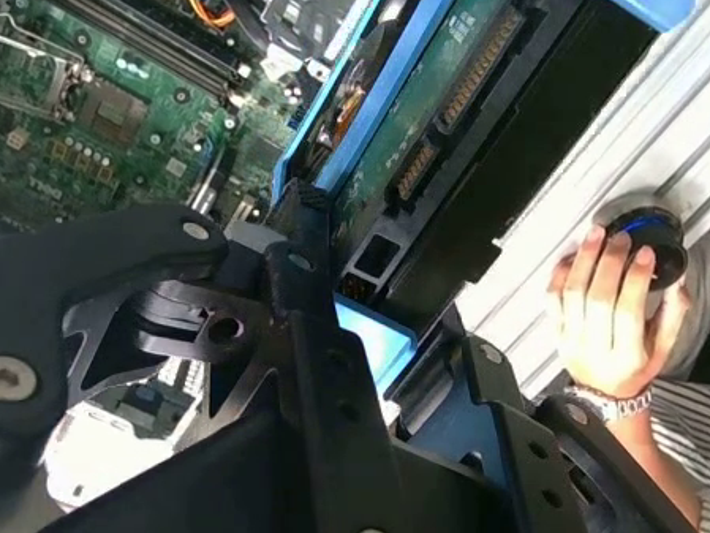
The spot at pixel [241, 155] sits 18.3 in from the camera.
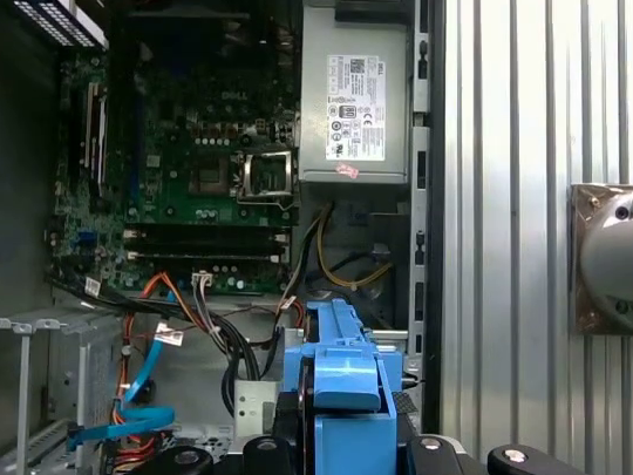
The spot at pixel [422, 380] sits 12.7 in from the camera.
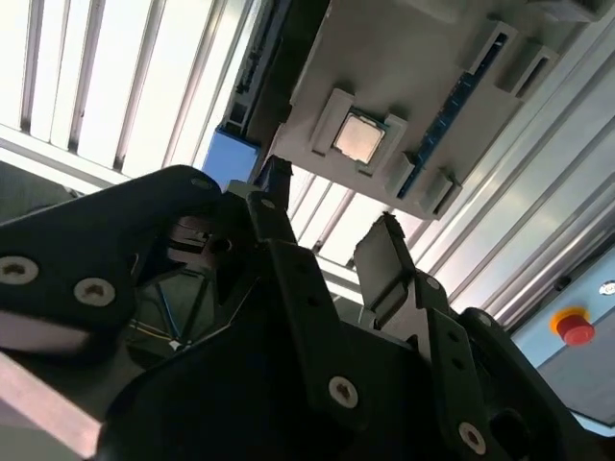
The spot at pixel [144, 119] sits 12.6 in from the camera.
